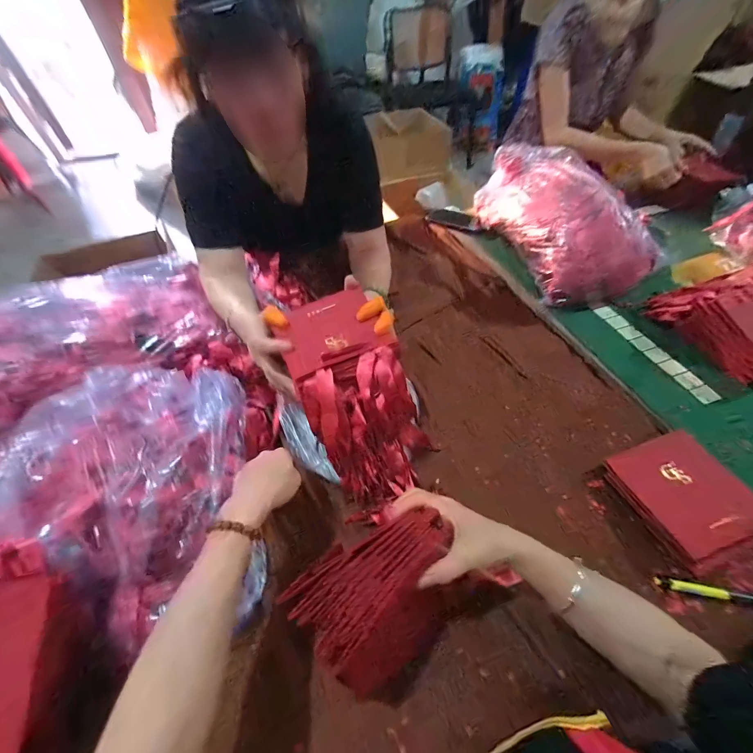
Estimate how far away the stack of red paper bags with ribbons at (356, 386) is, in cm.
43.7
